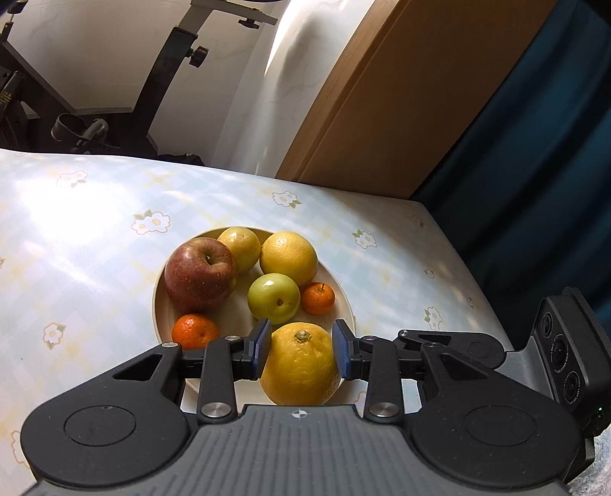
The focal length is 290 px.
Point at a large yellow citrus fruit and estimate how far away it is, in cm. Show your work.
Location: (287, 253)
Edge pixels: (261, 246), (317, 266)
Span in pixels = sqrt((317 - 261)^2 + (266 - 246)^2) = 59 px
True span: about 6.0 cm
Depth = focal length * true span / span in pixels = 290 * 6.0 / 59 = 29.5 cm
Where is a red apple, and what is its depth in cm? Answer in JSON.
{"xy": [200, 272], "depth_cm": 20.7}
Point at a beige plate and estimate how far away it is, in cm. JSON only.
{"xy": [234, 317], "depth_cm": 25.8}
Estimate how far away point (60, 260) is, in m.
0.205
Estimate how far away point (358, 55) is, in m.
0.333
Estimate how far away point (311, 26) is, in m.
0.456
